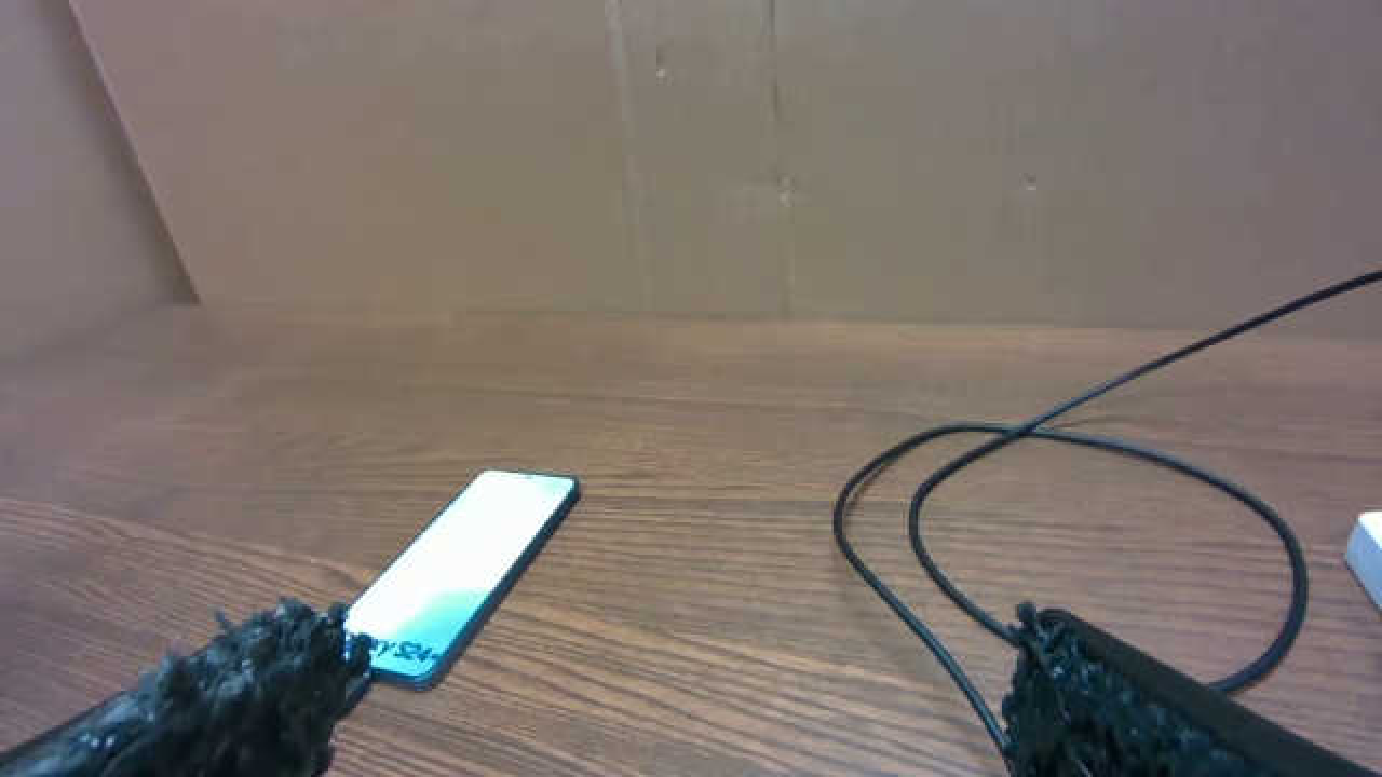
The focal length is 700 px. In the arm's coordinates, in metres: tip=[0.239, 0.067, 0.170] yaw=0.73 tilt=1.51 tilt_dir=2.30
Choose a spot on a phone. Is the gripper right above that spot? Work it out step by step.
Phone: at (419, 611)
Going straight down, the gripper lands: below the picture
Error right in the picture ≈ -0.156 m
Error up in the picture ≈ 0.191 m
Picture right, in the arm's axes = (cos(yaw), sin(yaw)) = (cos(0.73), sin(0.73)) = (0.745, 0.667)
Picture up, in the arm's axes = (-sin(yaw), cos(yaw)) = (-0.667, 0.745)
Move = error right * picture right + error up * picture up = -0.156 * (0.745, 0.667) + 0.191 * (-0.667, 0.745) = (-0.244, 0.038) m
New position = tip + move = (0.239, 0.067) + (-0.244, 0.038) = (-0.005, 0.105) m
Distance to move = sqrt((-0.244)^2 + 0.038^2) = 0.247 m
Lined up (within 0.02 m)? 0.247 >= 0.02, so no
